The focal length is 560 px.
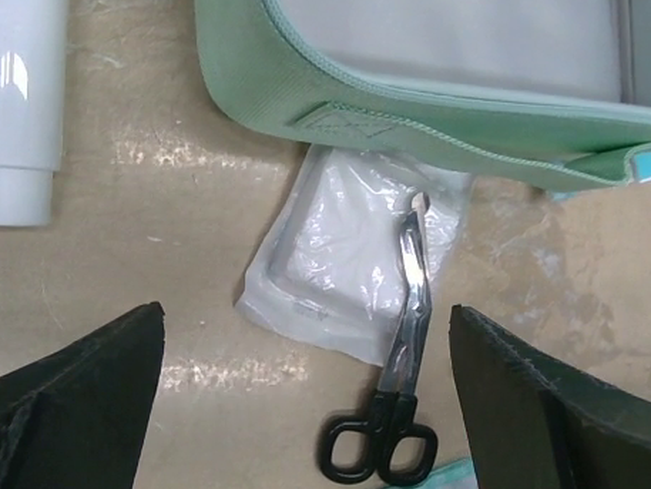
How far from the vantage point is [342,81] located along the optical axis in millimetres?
160

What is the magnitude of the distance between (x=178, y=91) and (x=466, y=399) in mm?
173

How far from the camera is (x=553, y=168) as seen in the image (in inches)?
8.69

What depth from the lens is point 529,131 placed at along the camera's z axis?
0.211 metres

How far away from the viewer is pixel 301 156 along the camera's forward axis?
25.7cm

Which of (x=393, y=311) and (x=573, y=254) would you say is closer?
(x=393, y=311)

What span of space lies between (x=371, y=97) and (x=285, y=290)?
112 millimetres

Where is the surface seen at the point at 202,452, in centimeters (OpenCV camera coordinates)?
(-5.4, 9.1, 24.7)

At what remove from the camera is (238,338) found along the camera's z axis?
250mm

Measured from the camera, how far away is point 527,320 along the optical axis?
1.040 feet

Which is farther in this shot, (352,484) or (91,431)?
(352,484)

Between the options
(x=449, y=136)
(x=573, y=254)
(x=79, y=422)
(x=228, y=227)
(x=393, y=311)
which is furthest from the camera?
(x=573, y=254)

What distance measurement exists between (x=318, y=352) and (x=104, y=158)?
128mm

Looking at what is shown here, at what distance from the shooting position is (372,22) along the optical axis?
0.834 feet

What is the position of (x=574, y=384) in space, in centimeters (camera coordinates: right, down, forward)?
(4.1, 2.3, 9.1)

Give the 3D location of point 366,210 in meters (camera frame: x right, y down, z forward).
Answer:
(0.019, -0.016, 0.253)

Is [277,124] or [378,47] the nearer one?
[277,124]

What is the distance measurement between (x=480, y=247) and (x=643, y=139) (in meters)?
0.097

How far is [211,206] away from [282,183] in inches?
1.35

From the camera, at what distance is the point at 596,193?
0.334 metres

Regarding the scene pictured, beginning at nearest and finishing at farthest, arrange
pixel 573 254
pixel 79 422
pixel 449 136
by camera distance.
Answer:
pixel 79 422, pixel 449 136, pixel 573 254

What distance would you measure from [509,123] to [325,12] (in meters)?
0.101

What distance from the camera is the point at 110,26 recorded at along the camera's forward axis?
0.222 metres
